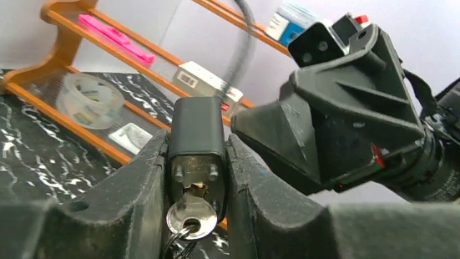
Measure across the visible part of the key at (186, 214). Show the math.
Actual size ≈ 1.4 cm
Edges: (171, 205), (211, 230)
Size in the image = sqrt((211 - 171)^2 + (230 - 205)^2) = 47 px
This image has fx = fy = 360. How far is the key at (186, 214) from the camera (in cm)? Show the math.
Depth = focal length * actual size / size in the image = 360 * 1.4 / 47 = 10.7 cm
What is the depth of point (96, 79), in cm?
68.0
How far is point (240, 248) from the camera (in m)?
0.092
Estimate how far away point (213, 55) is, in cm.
92.6
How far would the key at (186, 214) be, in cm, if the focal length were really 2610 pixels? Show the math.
Depth = focal length * actual size / size in the image = 2610 * 1.4 / 47 = 77.7 cm
